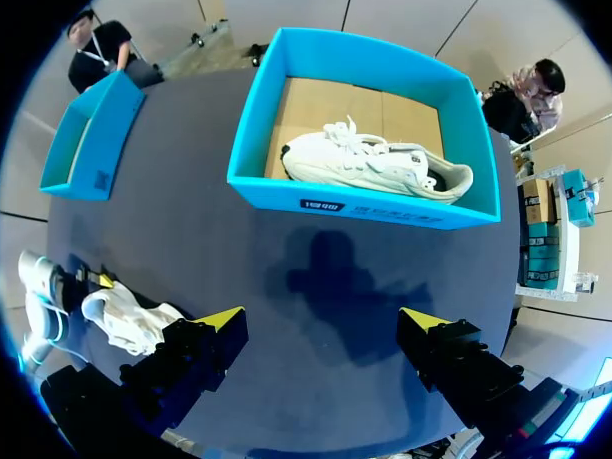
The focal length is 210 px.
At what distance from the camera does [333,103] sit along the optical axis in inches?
14.29

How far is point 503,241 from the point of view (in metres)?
0.351

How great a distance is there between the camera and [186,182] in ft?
1.145

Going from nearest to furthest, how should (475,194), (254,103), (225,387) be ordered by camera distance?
(254,103), (475,194), (225,387)

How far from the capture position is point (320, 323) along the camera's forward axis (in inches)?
13.04

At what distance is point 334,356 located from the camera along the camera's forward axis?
12.81 inches

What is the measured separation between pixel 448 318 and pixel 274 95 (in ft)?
1.792

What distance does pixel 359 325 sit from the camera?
331 millimetres

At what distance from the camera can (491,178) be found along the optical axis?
22.7 cm

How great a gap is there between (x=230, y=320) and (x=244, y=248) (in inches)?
10.32

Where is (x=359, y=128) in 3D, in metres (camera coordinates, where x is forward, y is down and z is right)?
(0.360, -0.194, 0.099)

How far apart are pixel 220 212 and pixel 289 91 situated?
0.274 meters

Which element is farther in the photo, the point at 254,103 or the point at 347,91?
the point at 347,91

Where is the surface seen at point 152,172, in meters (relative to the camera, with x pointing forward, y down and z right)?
(0.350, -0.122, -0.330)

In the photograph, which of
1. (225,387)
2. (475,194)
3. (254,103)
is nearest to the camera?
(254,103)

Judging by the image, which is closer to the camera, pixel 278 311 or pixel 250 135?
pixel 250 135

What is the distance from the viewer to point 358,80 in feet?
1.155

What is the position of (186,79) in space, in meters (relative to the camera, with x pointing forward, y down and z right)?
(0.374, -0.385, -0.317)

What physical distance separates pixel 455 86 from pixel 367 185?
323 millimetres

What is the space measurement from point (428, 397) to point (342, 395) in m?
0.227

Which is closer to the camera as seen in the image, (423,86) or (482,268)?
(423,86)

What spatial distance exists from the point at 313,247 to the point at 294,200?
105mm

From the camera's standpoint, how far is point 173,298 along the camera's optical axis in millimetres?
329
